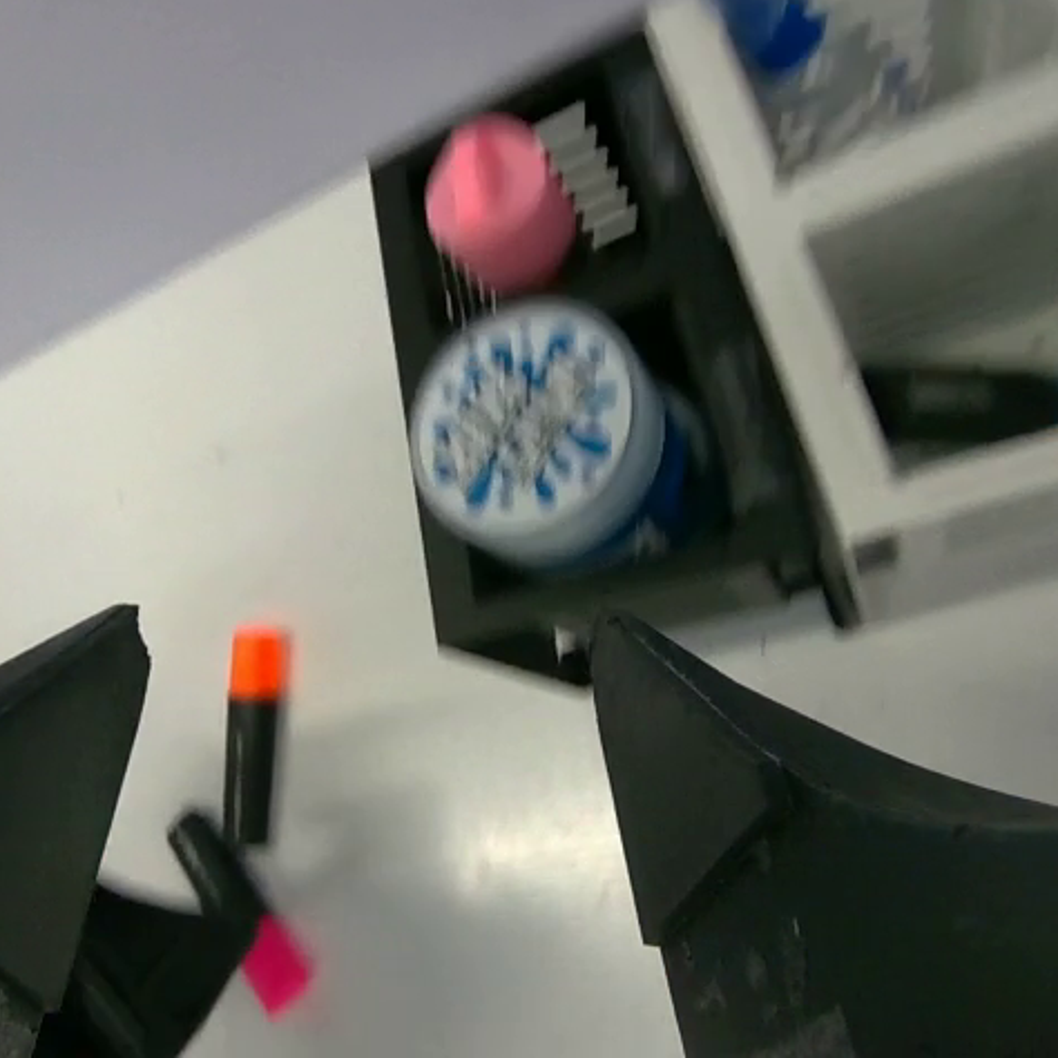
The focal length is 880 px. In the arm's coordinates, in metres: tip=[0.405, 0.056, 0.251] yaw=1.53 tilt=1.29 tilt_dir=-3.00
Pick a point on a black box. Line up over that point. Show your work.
Black box: at (664, 282)
Where the gripper would land: (706, 750)
Error right in the picture ≈ 0.035 m (measured in the arm's xy plane; from this camera angle, the point appears left of the landing spot)
Error up in the picture ≈ 0.117 m
Picture right, in the arm's axes = (cos(yaw), sin(yaw)) = (cos(1.53), sin(1.53)) = (0.041, 0.999)
Picture up, in the arm's axes = (-sin(yaw), cos(yaw)) = (-0.999, 0.041)
Move = error right × picture right + error up × picture up = 0.035 × (0.041, 0.999) + 0.117 × (-0.999, 0.041) = (-0.115, 0.040) m
New position = tip + move = (0.405, 0.056) + (-0.115, 0.040) = (0.290, 0.096) m
Distance to move = √((-0.115)² + 0.040²) = 0.122 m
Lined up already (within 0.02 m)? 0.122 ≥ 0.02, so no
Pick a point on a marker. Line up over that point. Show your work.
Marker: at (277, 969)
Where the gripper would land: (706, 750)
Error right in the picture ≈ -0.192 m
Error up in the picture ≈ -0.086 m
Picture right, in the arm's axes = (cos(yaw), sin(yaw)) = (cos(1.53), sin(1.53)) = (0.041, 0.999)
Picture up, in the arm's axes = (-sin(yaw), cos(yaw)) = (-0.999, 0.041)
Move = error right × picture right + error up × picture up = -0.192 × (0.041, 0.999) + (-0.086) × (-0.999, 0.041) = (0.078, -0.195) m
New position = tip + move = (0.405, 0.056) + (0.078, -0.195) = (0.483, -0.139) m
Distance to move = √(0.078² + (-0.195)²) = 0.210 m
Lined up already (within 0.02 m)? 0.210 ≥ 0.02, so no
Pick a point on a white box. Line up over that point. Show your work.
White box: at (931, 242)
Where the gripper would land: (706, 750)
Error right in the picture ≈ 0.103 m
Error up in the picture ≈ 0.124 m
Picture right, in the arm's axes = (cos(yaw), sin(yaw)) = (cos(1.53), sin(1.53)) = (0.041, 0.999)
Picture up, in the arm's axes = (-sin(yaw), cos(yaw)) = (-0.999, 0.041)
Move = error right × picture right + error up × picture up = 0.103 × (0.041, 0.999) + 0.124 × (-0.999, 0.041) = (-0.120, 0.108) m
New position = tip + move = (0.405, 0.056) + (-0.120, 0.108) = (0.285, 0.164) m
Distance to move = √((-0.120)² + 0.108²) = 0.161 m
Lined up already (within 0.02 m)? 0.161 ≥ 0.02, so no
